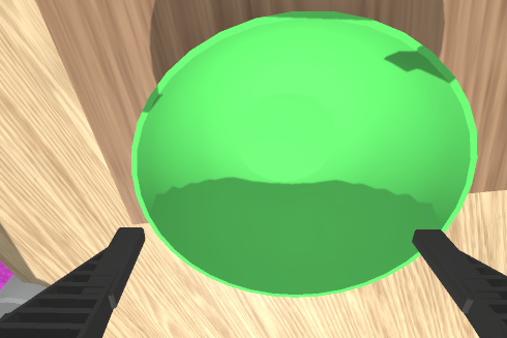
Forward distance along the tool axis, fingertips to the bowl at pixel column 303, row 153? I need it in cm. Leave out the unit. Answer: 9.9
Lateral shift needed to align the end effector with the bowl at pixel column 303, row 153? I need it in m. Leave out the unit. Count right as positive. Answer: 0.031
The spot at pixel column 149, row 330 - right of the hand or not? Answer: no
